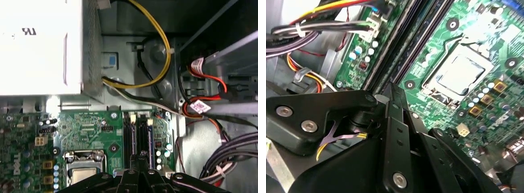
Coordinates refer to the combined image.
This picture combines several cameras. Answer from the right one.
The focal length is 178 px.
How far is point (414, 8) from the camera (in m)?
0.159
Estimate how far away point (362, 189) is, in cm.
6.2
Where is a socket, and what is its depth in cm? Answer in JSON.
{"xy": [459, 73], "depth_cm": 18.7}
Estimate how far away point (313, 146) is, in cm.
7.2
